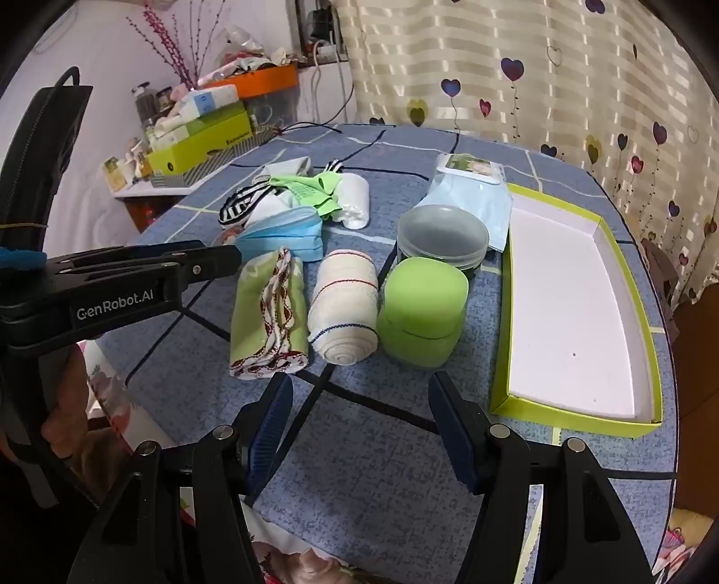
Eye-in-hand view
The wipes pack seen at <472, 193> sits 20.1 cm from the camera.
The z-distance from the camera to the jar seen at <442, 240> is 17.0 cm.
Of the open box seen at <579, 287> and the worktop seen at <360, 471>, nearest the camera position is the worktop.
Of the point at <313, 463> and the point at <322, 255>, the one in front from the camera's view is the point at <313, 463>.
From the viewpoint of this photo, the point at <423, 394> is 15.7 cm away.
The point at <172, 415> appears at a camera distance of 14.8 cm.
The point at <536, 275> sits 20.8 cm from the camera.
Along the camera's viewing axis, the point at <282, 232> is 22.2 cm out.
